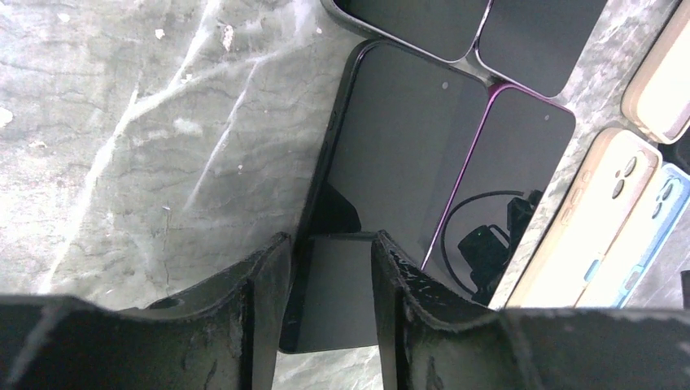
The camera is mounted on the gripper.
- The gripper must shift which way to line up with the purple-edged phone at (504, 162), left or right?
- right
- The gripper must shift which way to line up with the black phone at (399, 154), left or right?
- right
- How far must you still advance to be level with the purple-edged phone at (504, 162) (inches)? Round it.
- roughly 2 in
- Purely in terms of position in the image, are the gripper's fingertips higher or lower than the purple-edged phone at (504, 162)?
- lower
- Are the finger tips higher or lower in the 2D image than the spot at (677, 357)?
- higher
